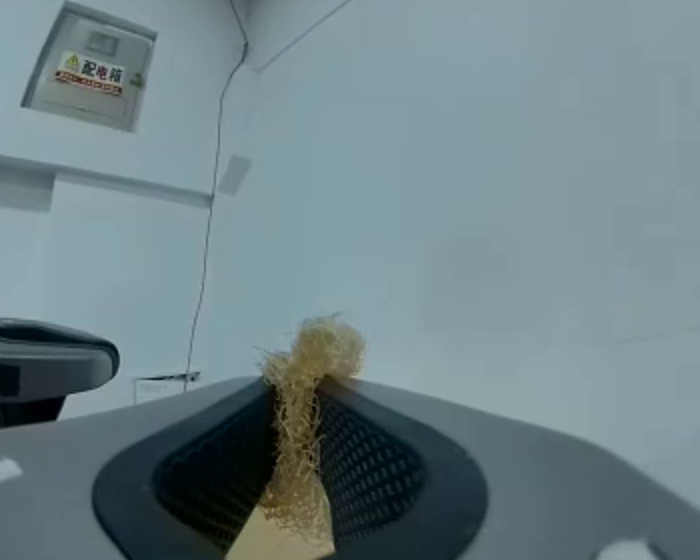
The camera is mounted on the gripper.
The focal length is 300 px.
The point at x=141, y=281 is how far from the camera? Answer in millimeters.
Roughly 1024 millimeters.
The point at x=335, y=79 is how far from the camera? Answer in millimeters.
Roughly 900 millimeters.
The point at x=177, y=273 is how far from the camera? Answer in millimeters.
Roughly 1136 millimeters.
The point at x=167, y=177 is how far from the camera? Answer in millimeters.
Roughly 1040 millimeters.
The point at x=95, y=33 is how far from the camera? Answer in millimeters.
Roughly 742 millimeters.
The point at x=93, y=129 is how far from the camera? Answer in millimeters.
Roughly 800 millimeters.
